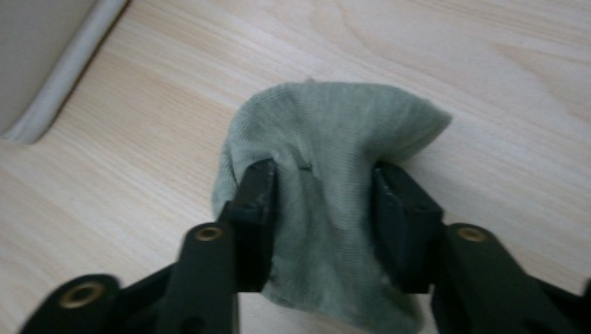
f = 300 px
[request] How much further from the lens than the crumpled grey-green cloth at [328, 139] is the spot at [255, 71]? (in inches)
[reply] 1.9
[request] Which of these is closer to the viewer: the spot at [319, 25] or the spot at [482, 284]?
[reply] spot at [482, 284]
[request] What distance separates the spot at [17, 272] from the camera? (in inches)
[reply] 5.8
